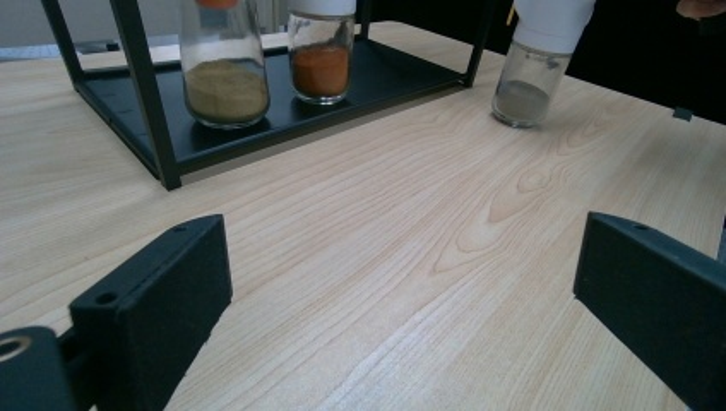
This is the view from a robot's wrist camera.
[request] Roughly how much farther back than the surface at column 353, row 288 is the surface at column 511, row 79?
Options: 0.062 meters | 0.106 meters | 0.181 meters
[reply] 0.181 meters
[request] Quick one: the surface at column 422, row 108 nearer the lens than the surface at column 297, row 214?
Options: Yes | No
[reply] No
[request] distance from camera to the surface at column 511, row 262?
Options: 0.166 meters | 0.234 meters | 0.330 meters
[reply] 0.234 meters
